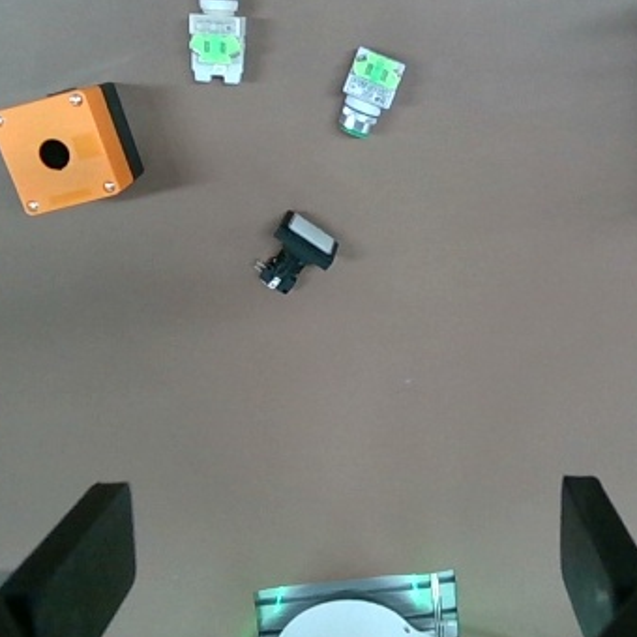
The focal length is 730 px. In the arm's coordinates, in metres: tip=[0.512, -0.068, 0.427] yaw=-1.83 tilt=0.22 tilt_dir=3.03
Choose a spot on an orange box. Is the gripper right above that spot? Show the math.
Orange box: pixel (68, 148)
Spot straight below the gripper: (366, 136)
Error right in the picture ≈ -0.210 m
Error up in the picture ≈ 0.007 m
Picture right, in the arm's axes = (cos(yaw), sin(yaw)) = (cos(-1.83), sin(-1.83)) = (-0.256, -0.967)
Picture up, in the arm's axes = (-sin(yaw), cos(yaw)) = (0.967, -0.256)
Move = error right × picture right + error up × picture up = -0.210 × (-0.256, -0.967) + 0.007 × (0.967, -0.256) = (0.061, 0.201) m
Goal = tip + move = (0.512, -0.068) + (0.061, 0.201) = (0.573, 0.133) m
Distance to move = √(0.061² + 0.201²) = 0.210 m
Lined up (within 0.02 m)? 0.210 ≥ 0.02, so no
